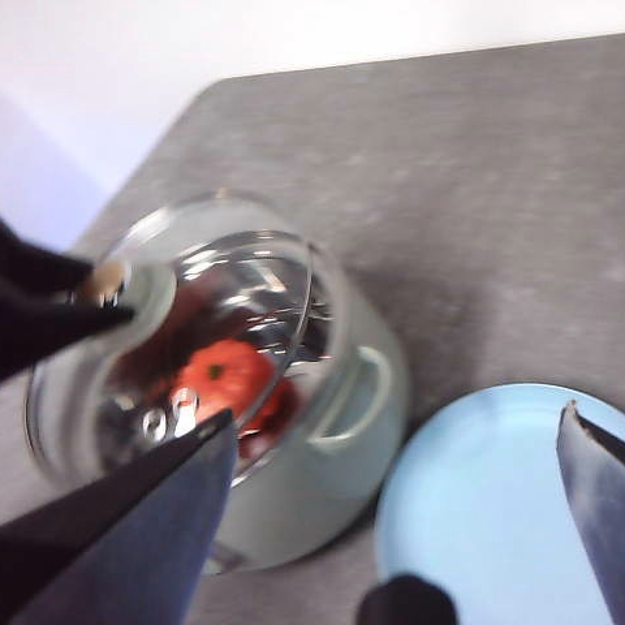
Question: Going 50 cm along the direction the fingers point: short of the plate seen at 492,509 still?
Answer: no

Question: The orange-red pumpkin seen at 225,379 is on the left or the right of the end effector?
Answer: left

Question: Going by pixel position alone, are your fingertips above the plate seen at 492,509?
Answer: yes

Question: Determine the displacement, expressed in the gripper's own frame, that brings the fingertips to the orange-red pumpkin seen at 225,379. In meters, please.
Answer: left by 0.128 m / down by 0.134 m / forward by 0.275 m

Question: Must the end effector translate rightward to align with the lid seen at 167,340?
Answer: no

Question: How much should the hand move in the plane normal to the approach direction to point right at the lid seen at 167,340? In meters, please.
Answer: left by 0.192 m / down by 0.129 m

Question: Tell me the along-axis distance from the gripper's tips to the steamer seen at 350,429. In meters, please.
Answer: 0.186 m

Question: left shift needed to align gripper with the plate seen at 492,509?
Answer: no

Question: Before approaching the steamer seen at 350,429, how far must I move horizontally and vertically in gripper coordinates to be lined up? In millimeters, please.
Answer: left by 28 mm / down by 120 mm

